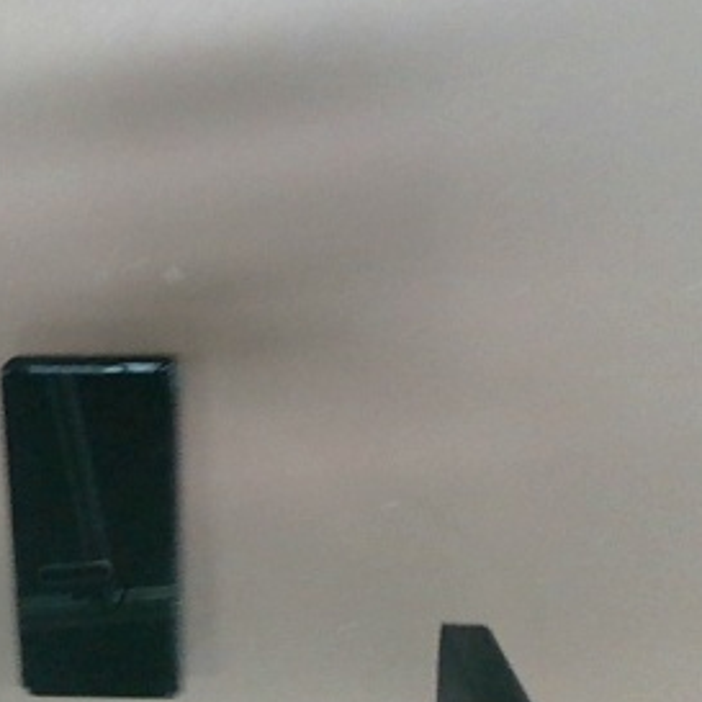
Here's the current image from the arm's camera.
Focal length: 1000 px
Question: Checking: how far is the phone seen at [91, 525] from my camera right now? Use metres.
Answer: approx. 0.416m

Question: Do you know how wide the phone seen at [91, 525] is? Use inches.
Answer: approx. 2.8in

